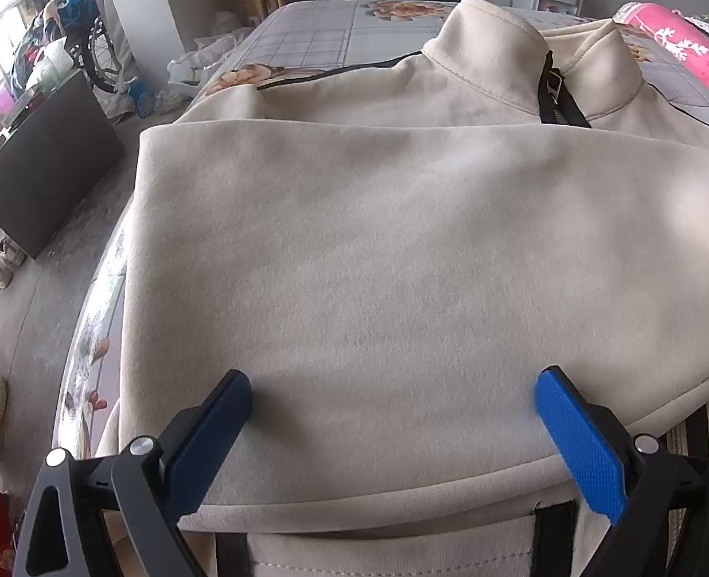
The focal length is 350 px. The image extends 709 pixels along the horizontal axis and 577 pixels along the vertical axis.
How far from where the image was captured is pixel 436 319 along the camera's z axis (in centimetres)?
11.3

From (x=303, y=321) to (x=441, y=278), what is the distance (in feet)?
0.16

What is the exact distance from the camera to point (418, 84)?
0.19 metres

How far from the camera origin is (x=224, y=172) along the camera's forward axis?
0.477ft

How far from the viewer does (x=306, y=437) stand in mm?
101

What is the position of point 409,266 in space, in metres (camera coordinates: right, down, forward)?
(0.019, -0.008, 0.122)

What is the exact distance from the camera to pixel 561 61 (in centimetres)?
18.0

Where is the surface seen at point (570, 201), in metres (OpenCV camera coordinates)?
(0.092, -0.037, 0.128)

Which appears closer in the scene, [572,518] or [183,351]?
[572,518]

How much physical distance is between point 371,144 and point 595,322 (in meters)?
0.12

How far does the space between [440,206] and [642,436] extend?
106 mm

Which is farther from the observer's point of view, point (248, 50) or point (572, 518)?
point (248, 50)

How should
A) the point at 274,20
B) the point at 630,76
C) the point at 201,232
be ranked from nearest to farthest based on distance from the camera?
1. the point at 201,232
2. the point at 630,76
3. the point at 274,20

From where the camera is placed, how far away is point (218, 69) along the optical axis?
10.64 inches

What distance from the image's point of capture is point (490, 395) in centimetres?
10.0

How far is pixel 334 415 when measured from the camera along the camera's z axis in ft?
0.34

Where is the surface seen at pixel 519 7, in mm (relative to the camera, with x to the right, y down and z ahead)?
(744, -1345, 1138)

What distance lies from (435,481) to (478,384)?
1.30 inches

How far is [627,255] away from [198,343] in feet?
0.57

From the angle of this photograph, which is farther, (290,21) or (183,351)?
(290,21)

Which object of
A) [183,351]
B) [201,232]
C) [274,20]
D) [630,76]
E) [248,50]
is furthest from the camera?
[274,20]

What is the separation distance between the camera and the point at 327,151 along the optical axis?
0.486ft

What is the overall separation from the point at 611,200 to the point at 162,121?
4.784 feet
